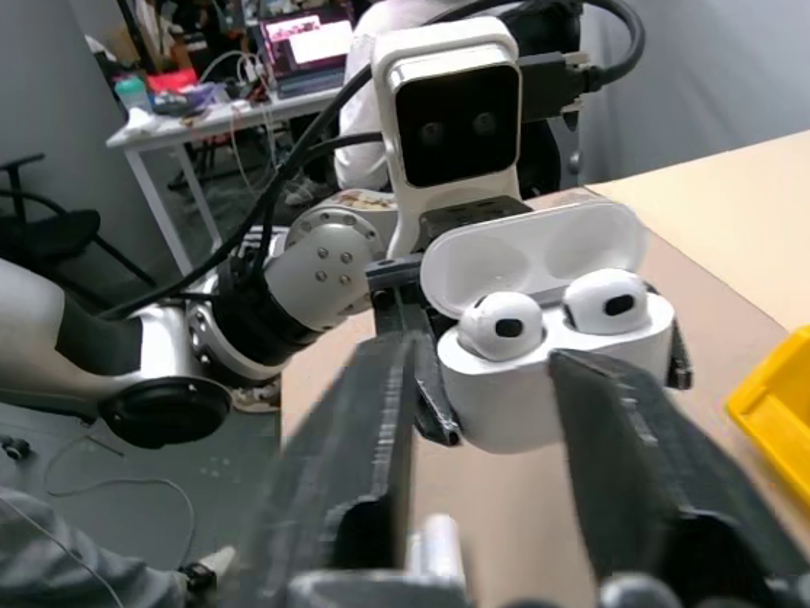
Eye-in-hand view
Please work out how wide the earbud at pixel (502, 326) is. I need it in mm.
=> 18 mm.
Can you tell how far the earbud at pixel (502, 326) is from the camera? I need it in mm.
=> 123 mm.
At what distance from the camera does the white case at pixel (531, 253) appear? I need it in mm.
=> 133 mm.
